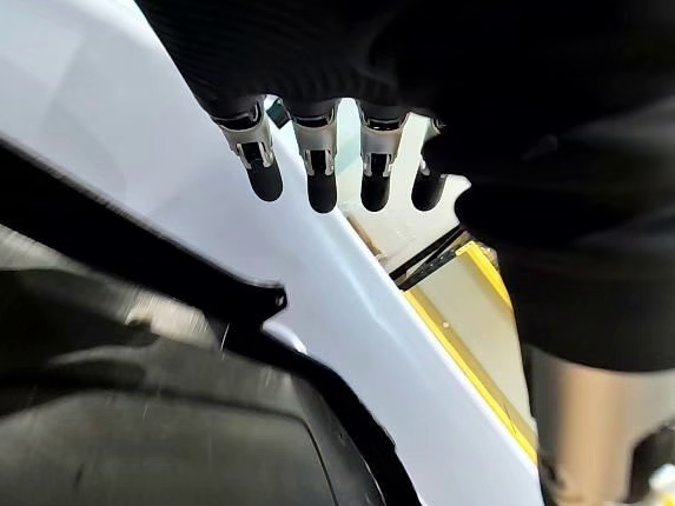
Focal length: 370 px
> Checking: how far is point column 439, row 158 from my camera right now?
6.3 cm.
> What distance separates point column 34, row 428 from the camera?
9.7 cm.
> What is the distance between the camera and point column 61, row 173?
15.5 cm.
> Going by depth from the camera, is point column 27, row 266 the nearer one relative to point column 668, row 397? Reply YES or NO.
NO.
> which of point column 63, row 495 and point column 14, row 61 does the camera see from farther away
Point column 14, row 61.
